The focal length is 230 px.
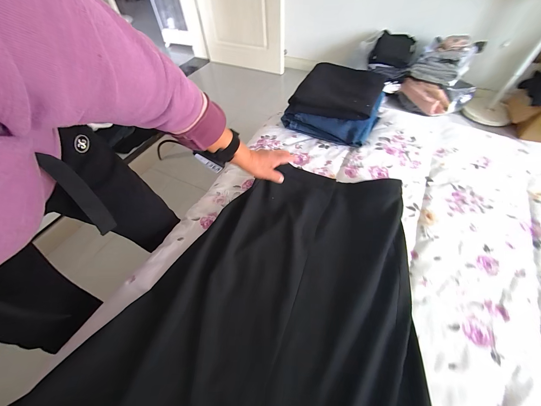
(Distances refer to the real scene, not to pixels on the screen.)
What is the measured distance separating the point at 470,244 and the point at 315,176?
0.39 metres

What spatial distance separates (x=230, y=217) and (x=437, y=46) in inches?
67.64

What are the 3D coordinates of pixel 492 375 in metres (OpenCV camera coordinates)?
(0.371, 0.288, 0.391)

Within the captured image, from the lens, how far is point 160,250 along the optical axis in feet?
1.85

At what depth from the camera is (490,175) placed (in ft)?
2.16

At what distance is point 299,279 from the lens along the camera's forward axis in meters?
0.51

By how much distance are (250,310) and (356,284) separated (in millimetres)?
223

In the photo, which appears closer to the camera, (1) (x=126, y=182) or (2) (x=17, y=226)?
(2) (x=17, y=226)

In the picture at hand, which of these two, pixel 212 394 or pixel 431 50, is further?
pixel 431 50

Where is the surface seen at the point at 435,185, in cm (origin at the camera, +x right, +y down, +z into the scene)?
(46.0, -4.7, 65.2)

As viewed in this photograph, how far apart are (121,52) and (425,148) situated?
80.7cm

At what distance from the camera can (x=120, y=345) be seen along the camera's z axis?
17.17 inches

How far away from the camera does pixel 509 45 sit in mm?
1414

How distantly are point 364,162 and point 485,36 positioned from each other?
165.1 cm

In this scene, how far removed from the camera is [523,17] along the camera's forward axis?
131.8 centimetres

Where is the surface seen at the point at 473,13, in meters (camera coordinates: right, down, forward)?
(1.286, -1.193, 1.479)

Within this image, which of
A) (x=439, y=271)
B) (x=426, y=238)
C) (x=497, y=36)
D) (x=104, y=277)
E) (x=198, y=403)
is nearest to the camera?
(x=198, y=403)

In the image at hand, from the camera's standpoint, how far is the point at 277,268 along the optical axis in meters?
0.53

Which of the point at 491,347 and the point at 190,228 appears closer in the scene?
the point at 491,347

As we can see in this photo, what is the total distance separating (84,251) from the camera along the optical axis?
1065 millimetres

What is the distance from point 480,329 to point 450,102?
5.155 ft

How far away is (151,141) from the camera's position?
1.44 meters

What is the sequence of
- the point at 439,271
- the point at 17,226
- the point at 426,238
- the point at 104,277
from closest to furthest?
the point at 17,226, the point at 439,271, the point at 426,238, the point at 104,277
